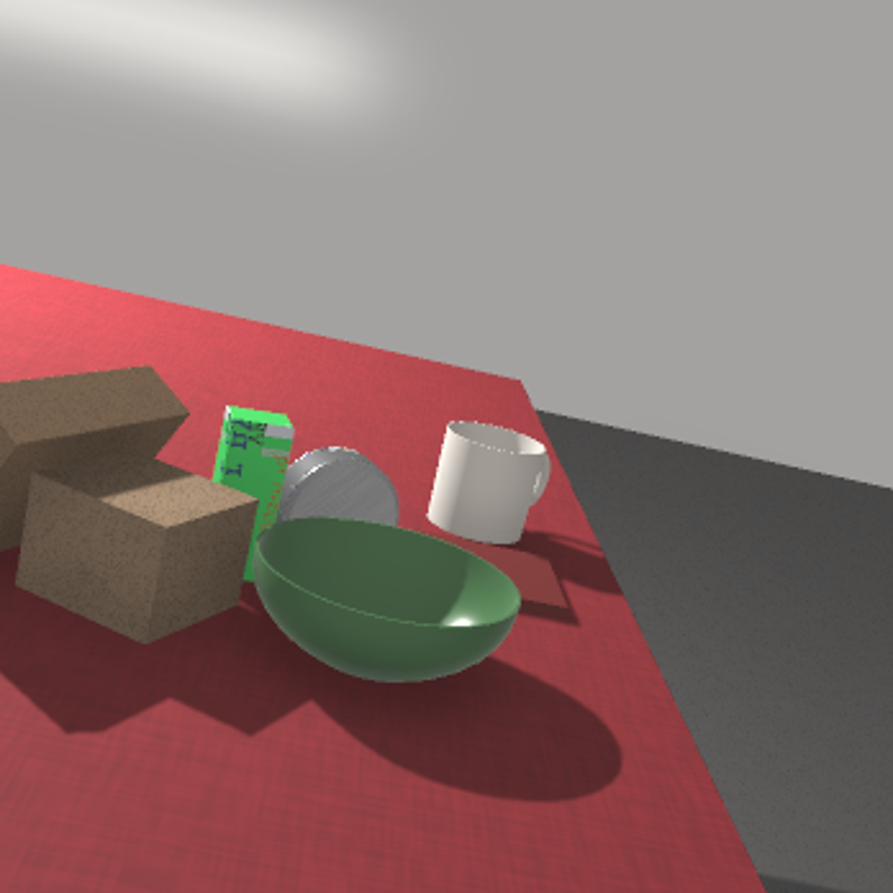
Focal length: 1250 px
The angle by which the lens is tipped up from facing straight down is 76 deg.
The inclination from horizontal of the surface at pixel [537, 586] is 0 deg.
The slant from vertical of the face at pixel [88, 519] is 0 deg.
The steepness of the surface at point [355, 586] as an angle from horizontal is 42 deg.
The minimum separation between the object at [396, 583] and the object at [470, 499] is 19 cm.
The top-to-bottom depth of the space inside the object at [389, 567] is 5 cm.
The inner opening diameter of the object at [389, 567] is 16 cm.
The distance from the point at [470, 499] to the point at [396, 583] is 21 cm.
